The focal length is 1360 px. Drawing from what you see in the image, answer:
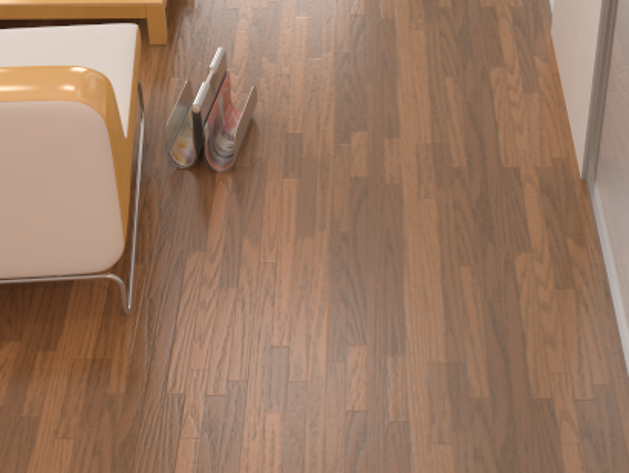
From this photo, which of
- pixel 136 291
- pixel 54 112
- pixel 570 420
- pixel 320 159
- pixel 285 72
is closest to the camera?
pixel 54 112

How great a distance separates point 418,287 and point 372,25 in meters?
1.16

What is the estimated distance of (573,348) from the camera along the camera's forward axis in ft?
10.2

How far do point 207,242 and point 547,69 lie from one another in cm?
119

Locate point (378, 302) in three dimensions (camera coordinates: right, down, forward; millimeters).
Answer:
(150, 152, 3227)

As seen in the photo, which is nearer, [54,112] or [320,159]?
[54,112]

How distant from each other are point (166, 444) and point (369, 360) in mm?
496

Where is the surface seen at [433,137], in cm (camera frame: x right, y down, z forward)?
(33, -27, 370)

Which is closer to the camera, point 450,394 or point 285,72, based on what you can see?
point 450,394

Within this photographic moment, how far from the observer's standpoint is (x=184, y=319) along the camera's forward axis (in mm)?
3199

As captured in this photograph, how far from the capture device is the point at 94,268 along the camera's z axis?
3057mm

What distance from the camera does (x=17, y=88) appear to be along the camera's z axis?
2.77 meters

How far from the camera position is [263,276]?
330 cm

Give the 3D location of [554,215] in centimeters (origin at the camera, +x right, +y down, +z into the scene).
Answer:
(60, -6, 345)

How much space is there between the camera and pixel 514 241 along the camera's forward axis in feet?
11.1

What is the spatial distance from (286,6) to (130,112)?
3.64 ft

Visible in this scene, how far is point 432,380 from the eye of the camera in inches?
120

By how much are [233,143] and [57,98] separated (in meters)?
0.98

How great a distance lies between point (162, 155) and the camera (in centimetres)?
367

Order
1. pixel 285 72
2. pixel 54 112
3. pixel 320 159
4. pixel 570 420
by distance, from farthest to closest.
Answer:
pixel 285 72 → pixel 320 159 → pixel 570 420 → pixel 54 112

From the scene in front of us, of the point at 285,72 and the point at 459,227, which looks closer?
the point at 459,227

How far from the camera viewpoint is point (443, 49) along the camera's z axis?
4.02 m

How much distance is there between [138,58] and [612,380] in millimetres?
1439
